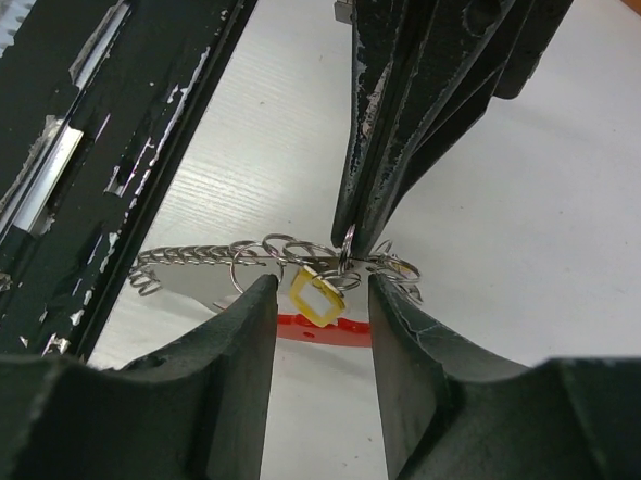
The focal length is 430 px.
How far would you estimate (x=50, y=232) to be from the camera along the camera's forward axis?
0.254 m

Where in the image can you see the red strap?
[325,331]

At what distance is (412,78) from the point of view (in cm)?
11.0

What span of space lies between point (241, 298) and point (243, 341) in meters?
0.031

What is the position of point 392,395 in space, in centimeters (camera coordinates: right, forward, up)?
(1.7, 9.7, -3.6)

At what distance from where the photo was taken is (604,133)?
1.099 ft

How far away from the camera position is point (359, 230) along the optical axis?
0.443 ft

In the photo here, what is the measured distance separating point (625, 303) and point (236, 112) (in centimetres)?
31.2

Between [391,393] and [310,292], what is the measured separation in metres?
0.071

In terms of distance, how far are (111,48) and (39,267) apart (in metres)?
0.151

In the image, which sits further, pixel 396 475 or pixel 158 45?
pixel 158 45

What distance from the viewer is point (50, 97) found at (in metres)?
0.269

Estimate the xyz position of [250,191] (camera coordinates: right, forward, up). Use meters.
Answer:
(-0.046, 0.280, 0.032)

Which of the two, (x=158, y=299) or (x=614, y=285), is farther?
(x=614, y=285)

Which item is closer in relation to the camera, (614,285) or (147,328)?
(147,328)

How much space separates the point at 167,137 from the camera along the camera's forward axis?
27.9 cm

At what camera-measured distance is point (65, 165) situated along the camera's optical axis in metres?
0.263

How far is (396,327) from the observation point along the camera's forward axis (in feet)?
0.314

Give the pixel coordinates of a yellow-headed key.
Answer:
(315, 298)
